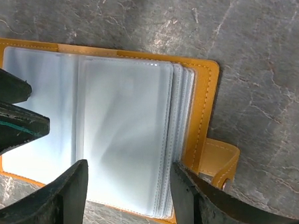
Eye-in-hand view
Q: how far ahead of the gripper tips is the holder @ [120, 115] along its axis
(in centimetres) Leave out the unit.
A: 2.7
